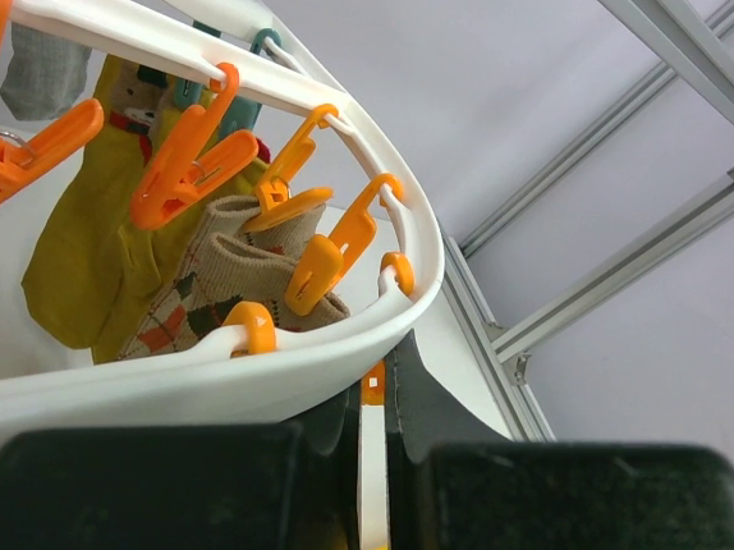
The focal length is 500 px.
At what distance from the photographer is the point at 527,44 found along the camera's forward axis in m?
0.72

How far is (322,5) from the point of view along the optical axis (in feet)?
1.91

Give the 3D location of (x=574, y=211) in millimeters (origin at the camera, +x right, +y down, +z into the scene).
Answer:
(395, -121, 944)

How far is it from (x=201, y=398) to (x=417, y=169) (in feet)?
2.73

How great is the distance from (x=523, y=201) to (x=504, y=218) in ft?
0.18

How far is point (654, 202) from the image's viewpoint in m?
0.83

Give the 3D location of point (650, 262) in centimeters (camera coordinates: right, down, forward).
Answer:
(38.2, -1.6, 66.6)

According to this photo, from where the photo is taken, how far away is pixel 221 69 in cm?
16.1

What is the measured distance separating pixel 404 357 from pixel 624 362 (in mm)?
831

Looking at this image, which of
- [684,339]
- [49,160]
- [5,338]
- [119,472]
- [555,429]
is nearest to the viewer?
[119,472]

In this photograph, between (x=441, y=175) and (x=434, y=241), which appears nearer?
(x=434, y=241)

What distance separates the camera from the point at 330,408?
89 mm

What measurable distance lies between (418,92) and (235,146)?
59.9 centimetres

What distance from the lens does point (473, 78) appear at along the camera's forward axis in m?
0.74

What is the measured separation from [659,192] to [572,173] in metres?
0.17

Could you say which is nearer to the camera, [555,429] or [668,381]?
[668,381]

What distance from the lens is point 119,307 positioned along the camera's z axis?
0.24 metres

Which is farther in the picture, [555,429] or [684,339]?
[555,429]

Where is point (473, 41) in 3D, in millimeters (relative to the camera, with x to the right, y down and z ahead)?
(148, -323, 685)

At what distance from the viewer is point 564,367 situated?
35.58 inches

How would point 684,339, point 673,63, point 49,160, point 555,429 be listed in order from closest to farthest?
point 49,160
point 673,63
point 684,339
point 555,429

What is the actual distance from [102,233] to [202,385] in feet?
0.66

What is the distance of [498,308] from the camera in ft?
3.46
